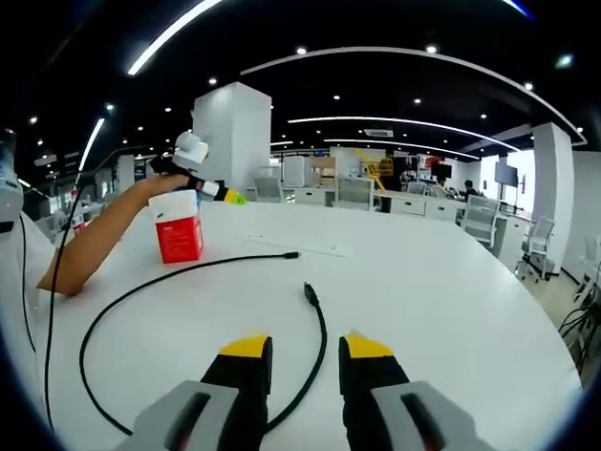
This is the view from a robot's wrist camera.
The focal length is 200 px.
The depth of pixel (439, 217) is 192.6 cm.
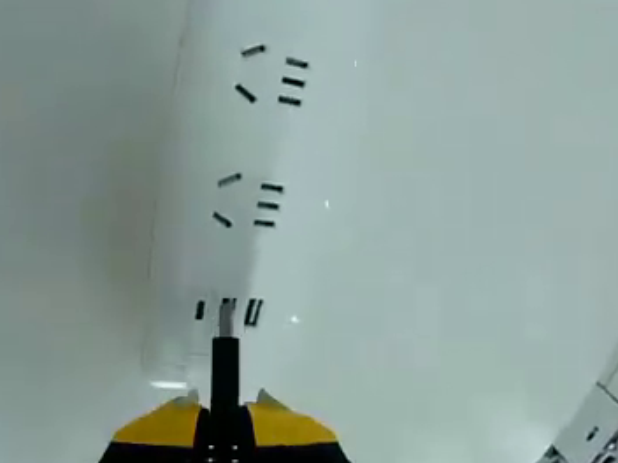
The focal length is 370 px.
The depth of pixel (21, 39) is 7.5 cm.
